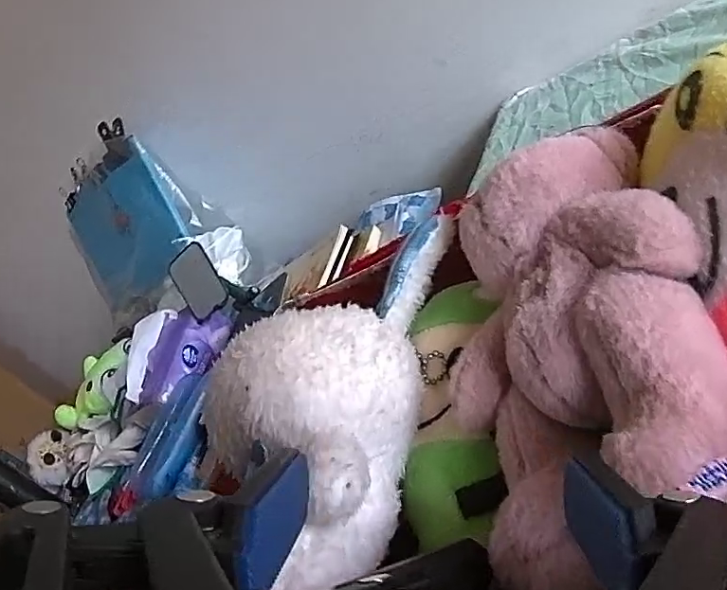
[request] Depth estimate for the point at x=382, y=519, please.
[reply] Around 20.6 centimeters
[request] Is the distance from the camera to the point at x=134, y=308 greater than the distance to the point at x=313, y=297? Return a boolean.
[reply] True
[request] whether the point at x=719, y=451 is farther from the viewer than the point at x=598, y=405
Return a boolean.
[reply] False
